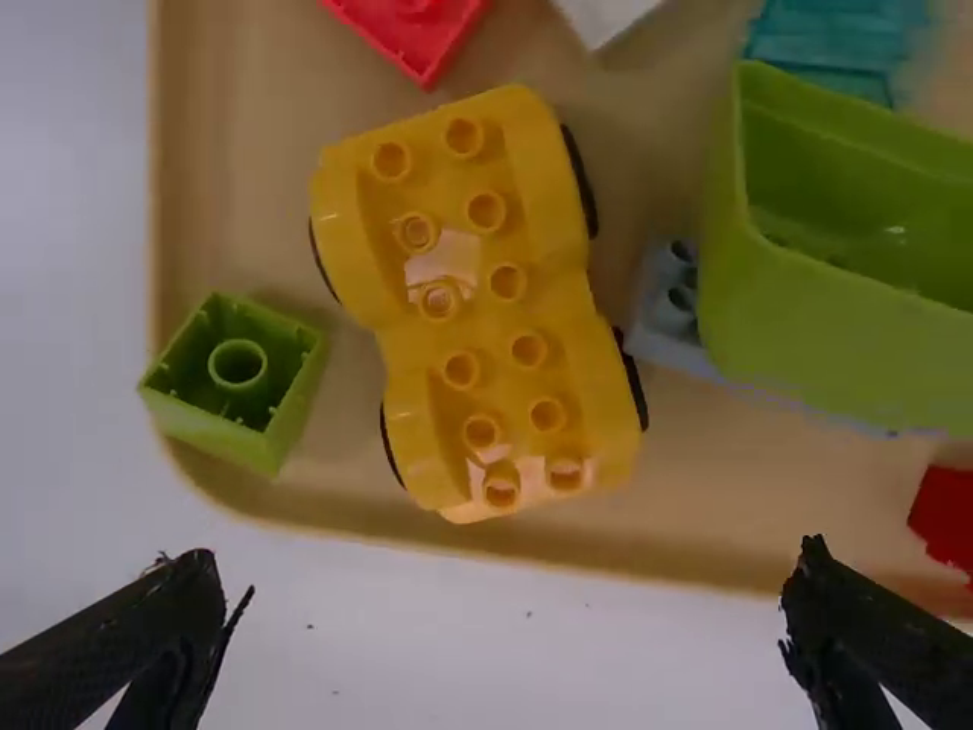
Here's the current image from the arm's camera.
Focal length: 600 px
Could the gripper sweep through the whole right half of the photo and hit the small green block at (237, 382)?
No
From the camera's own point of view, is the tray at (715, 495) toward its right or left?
Right
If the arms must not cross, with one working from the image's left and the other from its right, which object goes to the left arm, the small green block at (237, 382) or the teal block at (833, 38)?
The small green block
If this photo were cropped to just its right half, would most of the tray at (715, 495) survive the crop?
Yes
